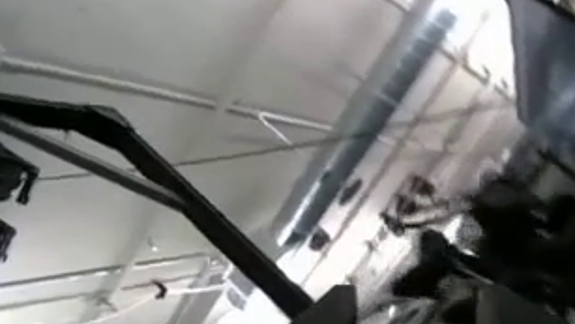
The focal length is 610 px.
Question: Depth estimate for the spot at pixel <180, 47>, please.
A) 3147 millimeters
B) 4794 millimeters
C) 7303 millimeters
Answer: A

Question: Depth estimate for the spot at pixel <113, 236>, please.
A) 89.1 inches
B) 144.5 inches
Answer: B

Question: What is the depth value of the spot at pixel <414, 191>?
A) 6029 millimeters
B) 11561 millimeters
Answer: A

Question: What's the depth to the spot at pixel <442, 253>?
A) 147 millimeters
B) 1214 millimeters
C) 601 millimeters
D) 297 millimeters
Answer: C

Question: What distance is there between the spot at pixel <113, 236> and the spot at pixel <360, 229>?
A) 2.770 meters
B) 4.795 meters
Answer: A

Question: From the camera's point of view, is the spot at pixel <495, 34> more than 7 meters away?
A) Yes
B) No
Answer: B

